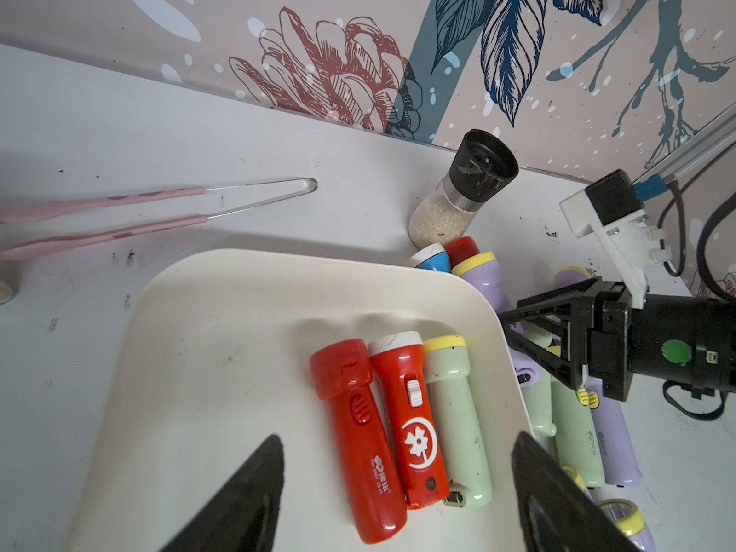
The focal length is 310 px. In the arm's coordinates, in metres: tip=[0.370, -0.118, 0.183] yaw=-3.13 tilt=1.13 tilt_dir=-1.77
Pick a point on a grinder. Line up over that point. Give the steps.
Grinder: at (463, 201)
Where the gripper would land: (304, 478)
Offset right in the image ≈ 0.106 m
Offset up in the image ≈ 0.218 m
Image right, in the arm's axes = (cos(yaw), sin(yaw)) = (cos(-3.13), sin(-3.13)) = (-1.000, -0.012)
Image up, in the arm's axes = (-sin(yaw), cos(yaw)) = (0.012, -1.000)
Move = offset right · image right + offset up · image up = 0.106 · (-1.000, -0.012) + 0.218 · (0.012, -1.000) = (-0.103, -0.219) m
New position = tip + move = (0.370, -0.118) + (-0.103, -0.219) = (0.267, -0.337) m
Length of the move = √((-0.103)² + (-0.219)²) = 0.242 m
Already lined up (within 0.02 m)? 0.242 ≥ 0.02, so no
